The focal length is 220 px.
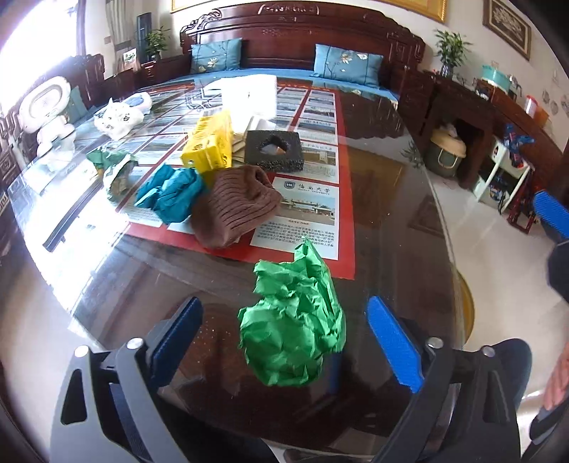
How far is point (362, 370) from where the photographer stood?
117mm

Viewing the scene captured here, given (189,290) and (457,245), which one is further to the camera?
(457,245)

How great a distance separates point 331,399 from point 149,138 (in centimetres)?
44.8

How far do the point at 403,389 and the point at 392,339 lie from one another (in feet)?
0.238

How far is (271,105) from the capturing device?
0.328 metres

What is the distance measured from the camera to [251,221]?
164mm

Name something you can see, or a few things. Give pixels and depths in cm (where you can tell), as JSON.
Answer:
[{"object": "teal paper wad", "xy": [171, 194], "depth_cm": 15.9}, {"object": "bright green crumpled paper", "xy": [293, 320], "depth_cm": 10.0}, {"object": "yellow carton", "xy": [209, 143], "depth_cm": 17.5}, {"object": "brown ribbed knit hat", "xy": [236, 207], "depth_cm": 16.4}, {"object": "red-bordered poster", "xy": [313, 198], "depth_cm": 21.6}, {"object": "speckled black foam block", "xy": [276, 151]}]

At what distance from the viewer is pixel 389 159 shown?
0.291 meters

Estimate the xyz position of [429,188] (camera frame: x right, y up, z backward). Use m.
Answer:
(0.201, 0.068, -0.252)

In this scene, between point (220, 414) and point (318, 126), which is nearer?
point (220, 414)

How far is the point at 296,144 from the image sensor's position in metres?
0.245

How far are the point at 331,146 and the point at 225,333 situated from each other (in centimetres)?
27.7

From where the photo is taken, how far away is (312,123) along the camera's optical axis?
1.166ft

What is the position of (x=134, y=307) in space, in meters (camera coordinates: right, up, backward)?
(-0.115, -0.053, -0.131)

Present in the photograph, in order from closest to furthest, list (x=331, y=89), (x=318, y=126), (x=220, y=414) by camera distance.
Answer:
(x=220, y=414) < (x=318, y=126) < (x=331, y=89)

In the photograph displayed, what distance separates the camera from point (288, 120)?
354 millimetres

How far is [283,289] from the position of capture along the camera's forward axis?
111 millimetres

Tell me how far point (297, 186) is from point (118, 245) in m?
0.194
